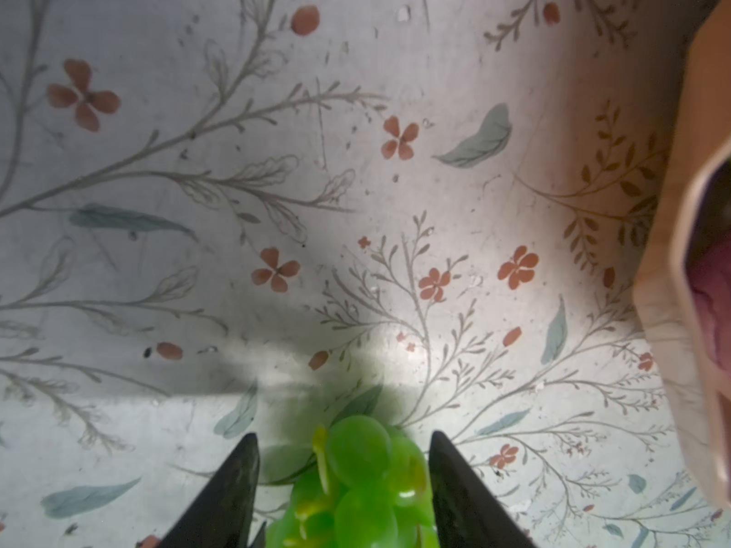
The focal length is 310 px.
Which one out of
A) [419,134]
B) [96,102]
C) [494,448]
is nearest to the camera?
[96,102]

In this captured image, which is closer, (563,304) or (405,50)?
(405,50)

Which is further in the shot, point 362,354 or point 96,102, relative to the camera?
point 362,354

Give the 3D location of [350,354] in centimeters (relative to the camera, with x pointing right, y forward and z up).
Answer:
(-0.6, 11.6, -2.8)

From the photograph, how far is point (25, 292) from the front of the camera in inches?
3.08

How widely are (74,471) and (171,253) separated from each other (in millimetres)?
82

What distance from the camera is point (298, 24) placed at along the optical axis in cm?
7.9

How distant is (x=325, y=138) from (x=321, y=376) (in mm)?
78

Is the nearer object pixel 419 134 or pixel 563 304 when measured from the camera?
pixel 419 134

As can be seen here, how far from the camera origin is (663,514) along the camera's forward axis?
23.3cm

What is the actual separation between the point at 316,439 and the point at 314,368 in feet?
0.084

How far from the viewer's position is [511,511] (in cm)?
18.0

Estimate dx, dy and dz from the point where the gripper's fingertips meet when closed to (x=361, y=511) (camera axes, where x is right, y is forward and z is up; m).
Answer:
(0.007, -0.007, -0.011)

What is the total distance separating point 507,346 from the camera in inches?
5.43

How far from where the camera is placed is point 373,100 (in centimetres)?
9.1

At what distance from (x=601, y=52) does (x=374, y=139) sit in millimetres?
81

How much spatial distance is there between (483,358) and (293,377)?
81mm

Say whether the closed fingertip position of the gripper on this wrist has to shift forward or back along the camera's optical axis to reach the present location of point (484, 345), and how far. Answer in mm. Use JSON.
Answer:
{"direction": "forward", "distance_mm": 40}

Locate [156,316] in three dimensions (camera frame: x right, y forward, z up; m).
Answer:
(-0.065, 0.091, -0.012)

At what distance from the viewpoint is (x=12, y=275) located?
7.6cm

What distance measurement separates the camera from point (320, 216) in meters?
0.096

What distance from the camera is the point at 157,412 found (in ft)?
0.329

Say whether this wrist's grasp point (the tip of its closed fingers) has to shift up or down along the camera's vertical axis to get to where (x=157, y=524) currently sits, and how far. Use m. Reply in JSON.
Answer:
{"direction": "down", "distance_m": 0.041}

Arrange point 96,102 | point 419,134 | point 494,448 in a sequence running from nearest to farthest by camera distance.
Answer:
point 96,102 < point 419,134 < point 494,448

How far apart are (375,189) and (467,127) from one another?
3.5 centimetres

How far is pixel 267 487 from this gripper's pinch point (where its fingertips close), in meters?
0.055

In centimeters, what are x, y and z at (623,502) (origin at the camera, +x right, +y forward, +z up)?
(16.5, 21.2, -13.8)
